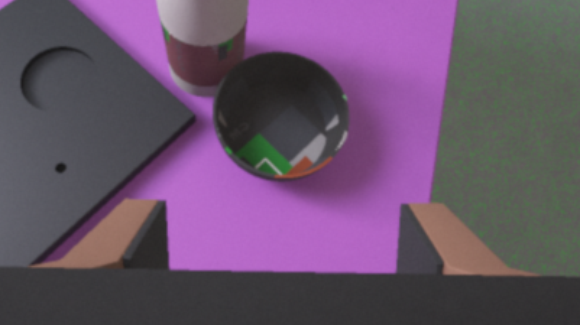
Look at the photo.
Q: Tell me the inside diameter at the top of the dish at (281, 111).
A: 7 cm
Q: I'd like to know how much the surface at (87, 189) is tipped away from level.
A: 0°
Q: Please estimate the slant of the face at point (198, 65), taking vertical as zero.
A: 0°
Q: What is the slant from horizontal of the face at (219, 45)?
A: 90°
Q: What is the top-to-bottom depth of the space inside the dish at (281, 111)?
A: 3 cm
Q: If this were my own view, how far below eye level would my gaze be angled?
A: 70°
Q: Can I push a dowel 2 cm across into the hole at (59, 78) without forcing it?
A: yes
